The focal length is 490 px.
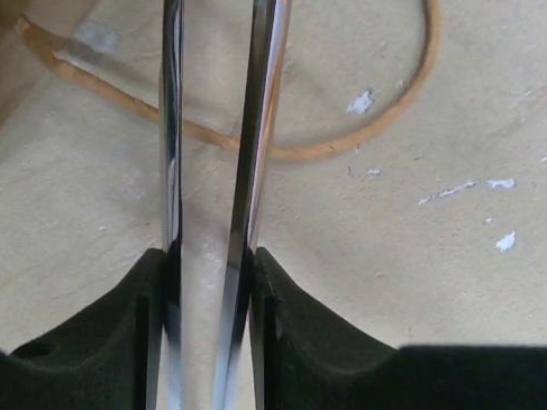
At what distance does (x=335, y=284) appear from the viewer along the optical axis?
17.5 centimetres

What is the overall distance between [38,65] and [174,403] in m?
0.131

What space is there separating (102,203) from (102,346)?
94 mm

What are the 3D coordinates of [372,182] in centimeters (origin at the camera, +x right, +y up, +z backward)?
(3.1, 0.7, -16.1)

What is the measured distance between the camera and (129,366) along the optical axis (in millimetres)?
71

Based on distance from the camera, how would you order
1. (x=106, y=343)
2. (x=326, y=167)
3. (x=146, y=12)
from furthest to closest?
(x=326, y=167), (x=146, y=12), (x=106, y=343)

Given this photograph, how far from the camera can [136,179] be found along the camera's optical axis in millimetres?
153

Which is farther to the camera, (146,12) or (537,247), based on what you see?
(537,247)

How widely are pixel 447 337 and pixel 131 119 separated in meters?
0.137

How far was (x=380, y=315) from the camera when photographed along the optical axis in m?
0.181

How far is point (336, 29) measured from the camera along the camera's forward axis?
14.2 cm

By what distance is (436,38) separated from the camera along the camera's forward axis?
146 millimetres

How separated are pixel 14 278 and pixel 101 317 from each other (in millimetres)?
100

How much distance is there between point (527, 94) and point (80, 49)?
0.134m

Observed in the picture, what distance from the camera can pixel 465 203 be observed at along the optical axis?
0.547 ft

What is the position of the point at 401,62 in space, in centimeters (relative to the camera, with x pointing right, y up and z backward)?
(3.7, 4.2, -14.7)

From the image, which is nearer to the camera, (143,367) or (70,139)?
(143,367)

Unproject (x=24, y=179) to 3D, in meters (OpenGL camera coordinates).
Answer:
(-0.082, 0.008, -0.150)

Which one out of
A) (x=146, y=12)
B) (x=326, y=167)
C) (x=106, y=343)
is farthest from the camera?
(x=326, y=167)

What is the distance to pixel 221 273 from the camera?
0.168 metres

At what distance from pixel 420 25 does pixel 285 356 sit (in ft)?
0.363

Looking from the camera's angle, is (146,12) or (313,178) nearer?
(146,12)

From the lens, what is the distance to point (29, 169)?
0.149m
